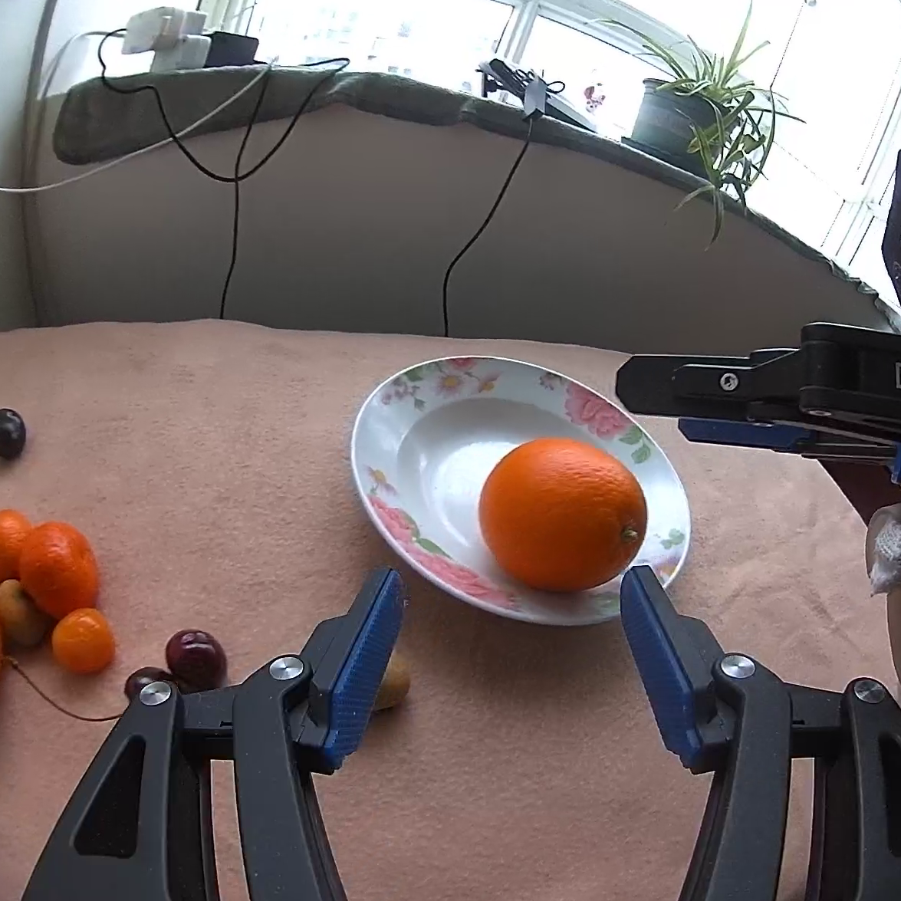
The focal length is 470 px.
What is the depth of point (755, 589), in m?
0.253
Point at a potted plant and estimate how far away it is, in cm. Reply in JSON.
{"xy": [706, 119], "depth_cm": 41.2}
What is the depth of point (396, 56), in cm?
81.5
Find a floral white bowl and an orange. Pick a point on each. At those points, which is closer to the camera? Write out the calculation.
Floral white bowl: at (434, 431), depth ≈ 25.8 cm
Orange: at (561, 511), depth ≈ 16.9 cm
Comparison: 16.9 < 25.8
Answer: orange
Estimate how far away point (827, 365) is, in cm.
8.2
